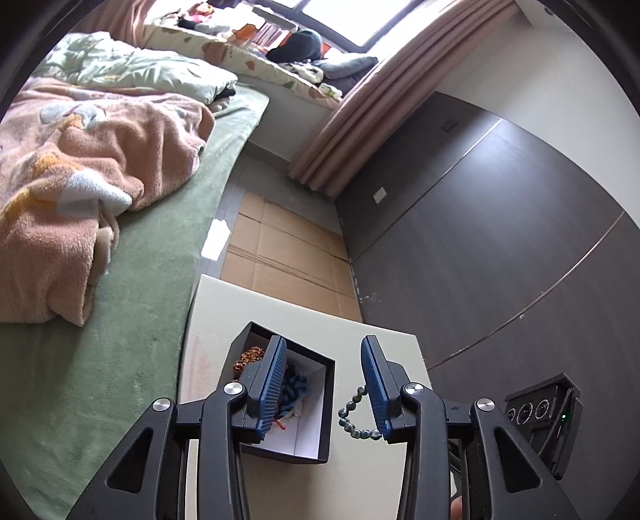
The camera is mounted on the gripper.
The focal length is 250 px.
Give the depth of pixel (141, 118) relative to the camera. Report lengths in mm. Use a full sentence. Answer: Seen from the camera, pixel (141, 118) lies at a depth of 243 millimetres.
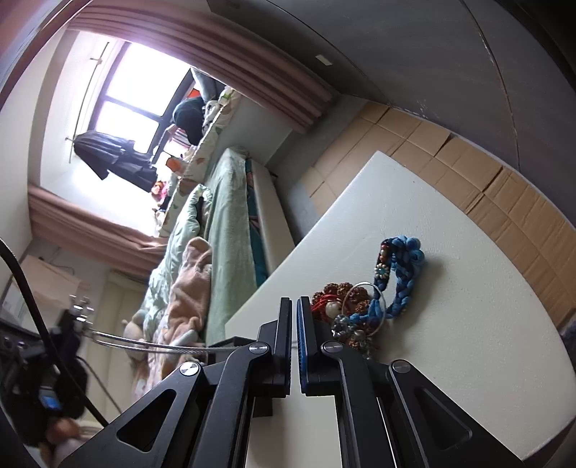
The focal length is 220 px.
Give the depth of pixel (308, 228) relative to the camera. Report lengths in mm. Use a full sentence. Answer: Seen from the camera, pixel (308, 228) lies at a depth of 1109 millimetres.
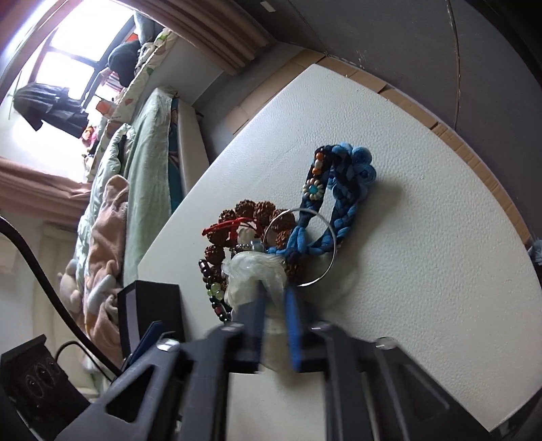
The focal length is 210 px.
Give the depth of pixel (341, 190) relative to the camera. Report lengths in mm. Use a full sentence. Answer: Seen from the camera, pixel (341, 190) lies at a depth of 122 millimetres.
